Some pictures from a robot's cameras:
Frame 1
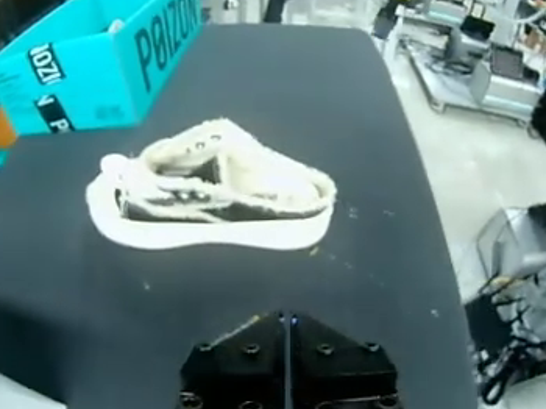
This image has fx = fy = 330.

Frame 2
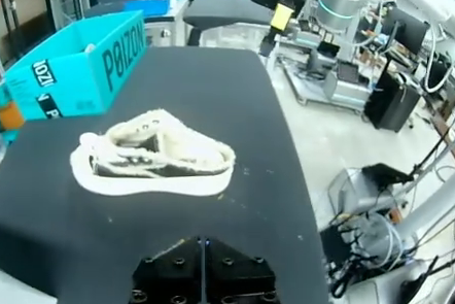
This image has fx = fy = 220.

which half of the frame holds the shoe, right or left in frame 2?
left
